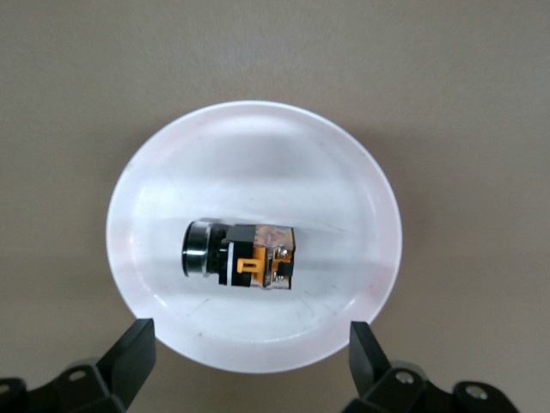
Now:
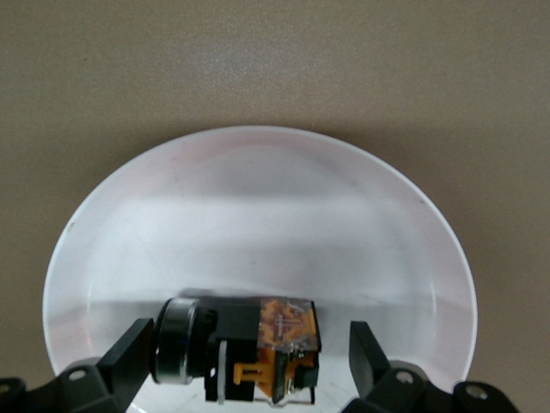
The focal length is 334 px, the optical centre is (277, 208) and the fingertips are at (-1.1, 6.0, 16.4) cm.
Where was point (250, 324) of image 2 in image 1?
[249, 236]
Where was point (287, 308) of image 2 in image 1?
[274, 231]
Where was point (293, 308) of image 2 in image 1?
[278, 231]
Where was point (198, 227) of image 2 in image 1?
[213, 173]
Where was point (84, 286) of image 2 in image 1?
[133, 214]
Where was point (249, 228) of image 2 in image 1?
[249, 174]
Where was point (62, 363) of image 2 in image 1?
[116, 261]
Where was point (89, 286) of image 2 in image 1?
[136, 215]
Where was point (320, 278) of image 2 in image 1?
[297, 211]
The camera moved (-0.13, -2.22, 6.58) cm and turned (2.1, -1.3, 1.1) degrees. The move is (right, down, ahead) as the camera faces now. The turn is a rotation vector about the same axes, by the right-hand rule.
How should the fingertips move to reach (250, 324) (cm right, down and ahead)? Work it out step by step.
Match in image 1: (249, 236)
Lens distortion: small
With the camera's turn undone = (249, 236) rotated by (-2.1, 1.3, -1.1) degrees = (257, 249)
Disparity in y = 249 - 324 = -75 px
Pixels from centre = 249 - 208 = 41 px
Depth = (focal length * move down - pixels from centre * move ahead) / disparity = (334 * (-2.22) - 41 * 6.58) / (-75) = (-741.48 - 269.78) / (-75) = -1011.26 / (-75) = 13.5 cm
Right of the camera = (x - centre x) * depth / focal length = (250 - 277) * 13.5 / 334 = -1.1 cm
Down from the camera = (y - centre y) * depth / focal length = (324 - 208) * 13.5 / 334 = 4.7 cm
From the fingertips = (right, down, depth) - fingertips = (-1.1, 4.7, 13.5) - (-1.1, 6.0, 16.4) = (0.0, -1.3, -2.9) cm
Between the fingers? maybe
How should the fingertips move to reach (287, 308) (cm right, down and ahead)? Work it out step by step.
Match in image 1: (274, 231)
Lens distortion: small
With the camera's turn undone = (274, 231) rotated by (-2.1, 1.3, -1.1) degrees = (282, 243)
Disparity in y = 243 - 308 = -65 px
Pixels from centre = 243 - 208 = 35 px
Depth = (focal length * move down - pixels from centre * move ahead) / disparity = (334 * (-2.22) - 35 * 6.58) / (-65) = (-741.48 - 230.3) / (-65) = -971.78 / (-65) = 15.0 cm
Right of the camera = (x - centre x) * depth / focal length = (287 - 277) * 15.0 / 334 = 0.4 cm
Down from the camera = (y - centre y) * depth / focal length = (308 - 208) * 15.0 / 334 = 4.5 cm
From the fingertips = (right, down, depth) - fingertips = (0.4, 4.5, 15.0) - (-1.1, 6.0, 16.4) = (1.5, -1.5, -1.4) cm
Between the fingers? maybe
